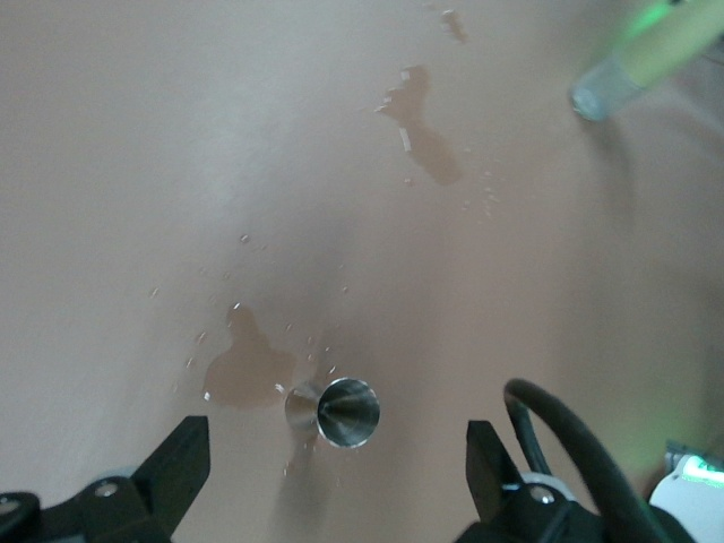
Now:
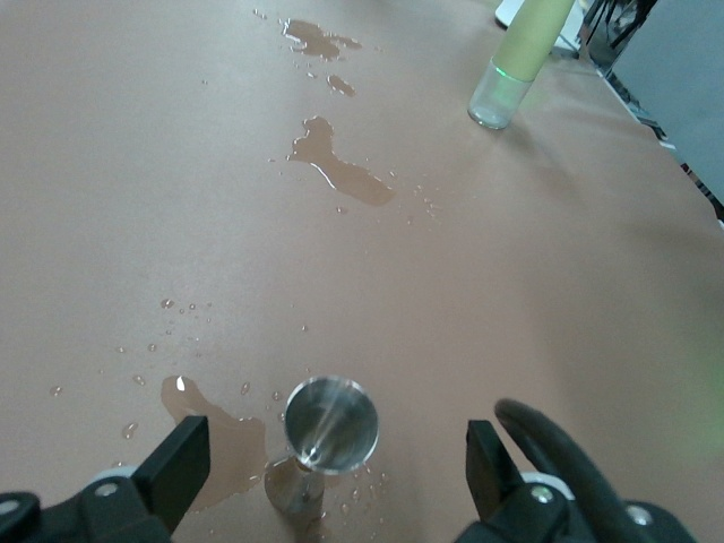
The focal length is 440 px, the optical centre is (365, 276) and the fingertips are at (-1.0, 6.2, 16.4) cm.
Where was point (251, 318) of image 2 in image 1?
[306, 267]
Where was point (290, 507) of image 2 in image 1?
[298, 425]
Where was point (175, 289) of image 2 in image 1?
[253, 227]
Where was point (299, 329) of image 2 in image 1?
[341, 288]
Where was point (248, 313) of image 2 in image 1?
[305, 262]
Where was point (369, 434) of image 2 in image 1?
[370, 426]
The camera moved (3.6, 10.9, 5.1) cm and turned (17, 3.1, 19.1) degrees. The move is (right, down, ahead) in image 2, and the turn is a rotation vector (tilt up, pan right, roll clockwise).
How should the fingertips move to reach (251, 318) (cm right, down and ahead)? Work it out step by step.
In image 1: (306, 267)
Lens distortion: small
Without the rotation = (306, 267) rotated by (-17, -3.1, -19.1) degrees = (301, 424)
Disparity in y = 424 - 318 = 106 px
Pixels from centre = 424 - 276 = 148 px
Depth = (focal length * move down - pixels from centre * move ahead) / disparity = (440 * 10.9 - 148 * 5.1) / 106 = (4796 - 754.8) / 106 = 4041.2 / 106 = 38.1 cm
Right of the camera = (x - centre x) * depth / focal length = (251 - 365) * 38.1 / 440 = -9.9 cm
Down from the camera = (y - centre y) * depth / focal length = (318 - 276) * 38.1 / 440 = 3.6 cm
From the fingertips = (right, down, depth) - fingertips = (-9.9, 3.6, 38.1) - (-1.0, 6.2, 16.4) = (-8.9, -2.6, 21.7) cm
Between the fingers? no
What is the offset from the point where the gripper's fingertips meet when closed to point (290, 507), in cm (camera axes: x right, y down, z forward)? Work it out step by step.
In image 1: (298, 425)
Lens distortion: small
Without the rotation = (298, 425) rotated by (-17, -3.1, -19.1) degrees = (346, 614)
Disparity in y = 614 - 507 = 107 px
Pixels from centre = 614 - 276 = 338 px
Depth = (focal length * move down - pixels from centre * move ahead) / disparity = (440 * 10.9 - 338 * 5.1) / 107 = (4796 - 1723.8) / 107 = 3072.2 / 107 = 28.7 cm
Right of the camera ≈ -5.0 cm
Down from the camera ≈ 15.2 cm
From the fingertips = (right, down, depth) - fingertips = (-5.0, 15.2, 28.7) - (-1.0, 6.2, 16.4) = (-4.0, 9.0, 12.3) cm
Between the fingers? no
